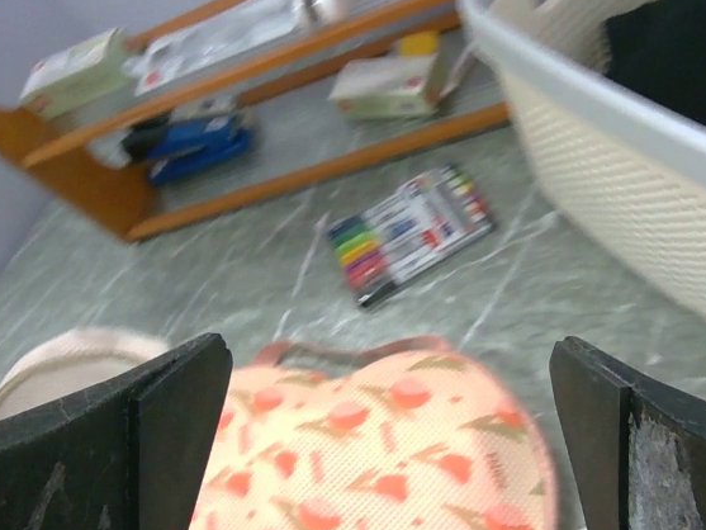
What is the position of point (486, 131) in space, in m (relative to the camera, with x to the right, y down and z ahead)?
(0.132, -0.132, 0.537)

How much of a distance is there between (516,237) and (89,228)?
0.575 m

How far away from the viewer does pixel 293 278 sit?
0.556m

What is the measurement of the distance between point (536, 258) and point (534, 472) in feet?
0.591

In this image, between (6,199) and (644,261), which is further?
(6,199)

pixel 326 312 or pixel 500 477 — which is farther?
pixel 326 312

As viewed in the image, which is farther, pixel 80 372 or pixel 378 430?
pixel 80 372

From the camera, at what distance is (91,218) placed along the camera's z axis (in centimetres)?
64.5

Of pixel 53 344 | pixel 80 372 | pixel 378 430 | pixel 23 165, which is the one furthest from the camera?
pixel 23 165

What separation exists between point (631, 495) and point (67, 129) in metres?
0.619

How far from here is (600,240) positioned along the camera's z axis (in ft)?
1.345

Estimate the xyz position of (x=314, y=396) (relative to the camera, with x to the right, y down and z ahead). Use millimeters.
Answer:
(-27, 98, 412)

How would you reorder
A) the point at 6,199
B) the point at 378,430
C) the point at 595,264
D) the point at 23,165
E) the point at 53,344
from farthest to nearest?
the point at 6,199 → the point at 23,165 → the point at 53,344 → the point at 595,264 → the point at 378,430

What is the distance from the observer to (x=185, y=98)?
508 mm

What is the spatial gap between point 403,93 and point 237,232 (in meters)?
0.237

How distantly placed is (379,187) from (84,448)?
0.495 m

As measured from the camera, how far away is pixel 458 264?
18.70 inches

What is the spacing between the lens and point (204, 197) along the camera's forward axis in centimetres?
68.2

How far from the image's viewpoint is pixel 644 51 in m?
0.349

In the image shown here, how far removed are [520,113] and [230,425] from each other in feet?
1.055

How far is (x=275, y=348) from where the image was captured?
0.520m

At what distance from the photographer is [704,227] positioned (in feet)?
0.878

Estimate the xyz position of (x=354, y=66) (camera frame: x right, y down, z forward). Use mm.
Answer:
(3, -213, 599)
